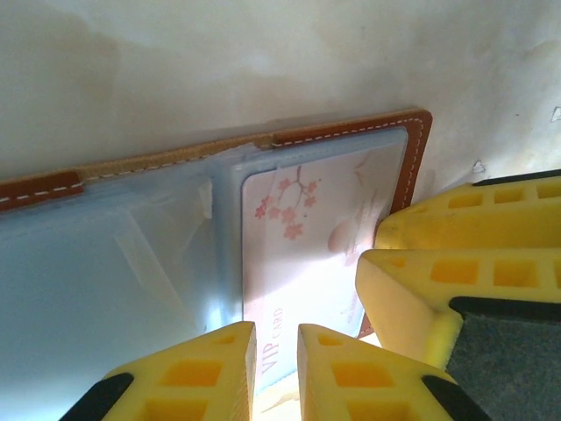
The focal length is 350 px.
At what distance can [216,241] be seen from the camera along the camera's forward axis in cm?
8.8

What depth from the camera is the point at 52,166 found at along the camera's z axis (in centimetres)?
6.6

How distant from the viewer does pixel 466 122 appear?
126mm

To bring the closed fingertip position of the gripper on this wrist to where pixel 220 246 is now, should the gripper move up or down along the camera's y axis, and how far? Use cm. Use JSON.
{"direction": "up", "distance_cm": 2.6}

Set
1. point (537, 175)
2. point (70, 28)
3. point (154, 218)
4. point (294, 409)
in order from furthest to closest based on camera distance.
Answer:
point (294, 409) > point (537, 175) > point (154, 218) > point (70, 28)

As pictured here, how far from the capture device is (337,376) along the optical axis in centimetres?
7.1

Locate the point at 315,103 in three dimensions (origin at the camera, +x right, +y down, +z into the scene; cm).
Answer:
(1.0, -2.8, 8.9)

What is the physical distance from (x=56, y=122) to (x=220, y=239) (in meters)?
0.043

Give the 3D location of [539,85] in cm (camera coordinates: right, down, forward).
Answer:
(10.7, -5.2, 13.8)

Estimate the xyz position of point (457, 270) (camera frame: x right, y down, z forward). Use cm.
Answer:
(4.6, 1.4, 8.6)

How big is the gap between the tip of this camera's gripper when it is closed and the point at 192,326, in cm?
2.5

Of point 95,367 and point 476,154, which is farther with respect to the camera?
point 476,154

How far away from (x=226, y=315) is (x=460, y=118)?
0.345 ft

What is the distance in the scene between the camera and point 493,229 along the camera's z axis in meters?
0.100

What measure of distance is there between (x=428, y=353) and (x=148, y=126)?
79 millimetres

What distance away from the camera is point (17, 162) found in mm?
63

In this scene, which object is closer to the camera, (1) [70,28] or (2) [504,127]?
(1) [70,28]

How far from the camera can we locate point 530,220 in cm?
9.4

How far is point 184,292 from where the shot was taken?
9.1 cm

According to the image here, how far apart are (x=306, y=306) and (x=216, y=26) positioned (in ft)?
0.283

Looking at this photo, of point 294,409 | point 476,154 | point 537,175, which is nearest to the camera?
point 537,175

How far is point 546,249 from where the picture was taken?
3.01 inches

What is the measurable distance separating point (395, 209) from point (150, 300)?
0.085m

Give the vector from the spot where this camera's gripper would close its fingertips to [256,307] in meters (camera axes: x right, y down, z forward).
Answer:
(-0.006, -0.006, 0.009)

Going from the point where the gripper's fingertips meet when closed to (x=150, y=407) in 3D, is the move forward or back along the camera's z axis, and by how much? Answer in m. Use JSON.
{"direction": "back", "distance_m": 0.036}

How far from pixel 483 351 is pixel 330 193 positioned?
0.169 ft

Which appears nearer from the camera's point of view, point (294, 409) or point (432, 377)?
point (432, 377)
